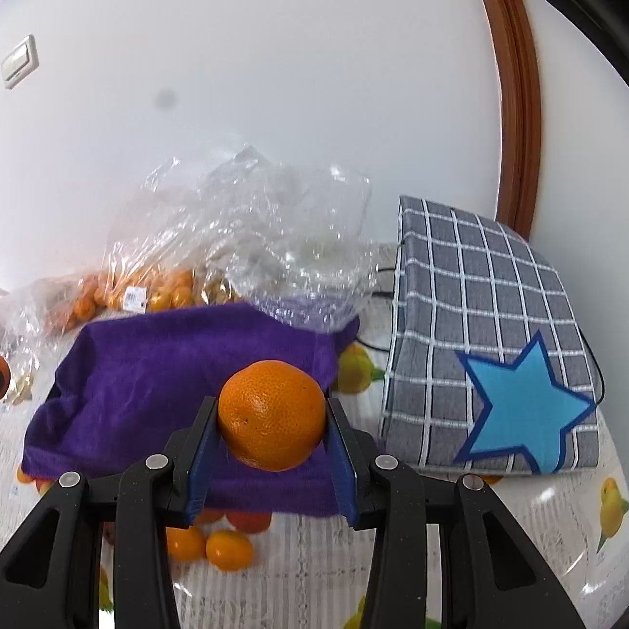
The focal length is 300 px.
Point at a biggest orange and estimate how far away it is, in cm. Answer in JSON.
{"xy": [269, 405], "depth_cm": 9.7}
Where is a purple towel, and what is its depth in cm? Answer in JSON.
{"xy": [135, 379], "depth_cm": 32.5}
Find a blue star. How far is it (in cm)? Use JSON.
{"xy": [516, 411], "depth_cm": 18.8}
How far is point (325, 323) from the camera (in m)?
0.286
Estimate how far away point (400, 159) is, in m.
0.376
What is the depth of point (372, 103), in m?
0.322
